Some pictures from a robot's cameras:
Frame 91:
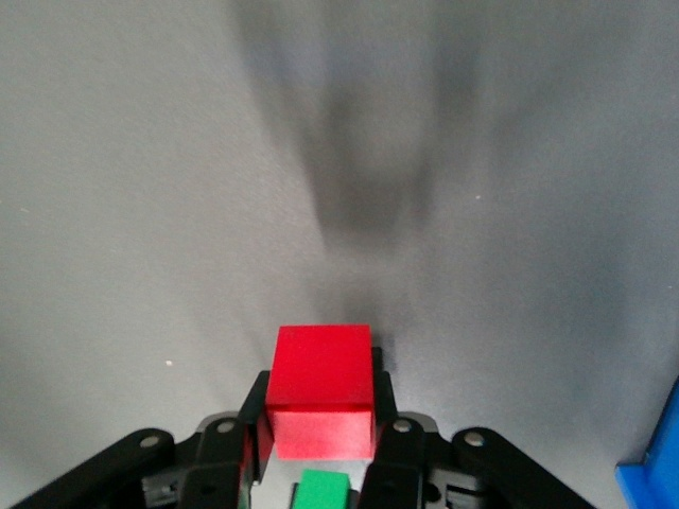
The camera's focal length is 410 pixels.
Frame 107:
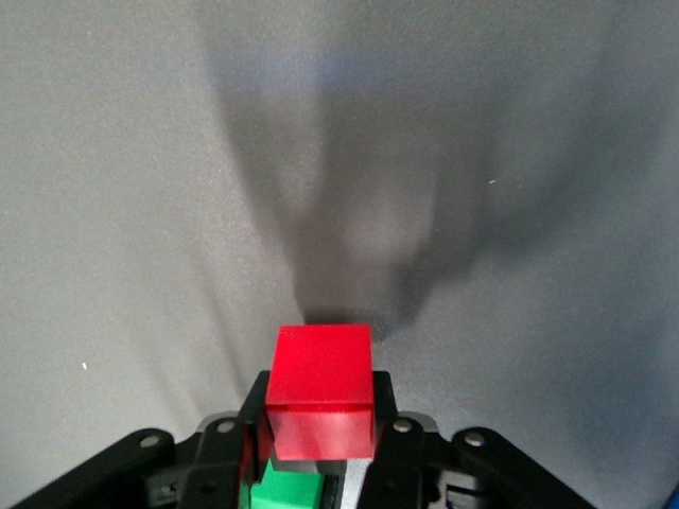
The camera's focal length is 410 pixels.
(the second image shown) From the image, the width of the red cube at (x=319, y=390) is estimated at 3.4 centimetres.
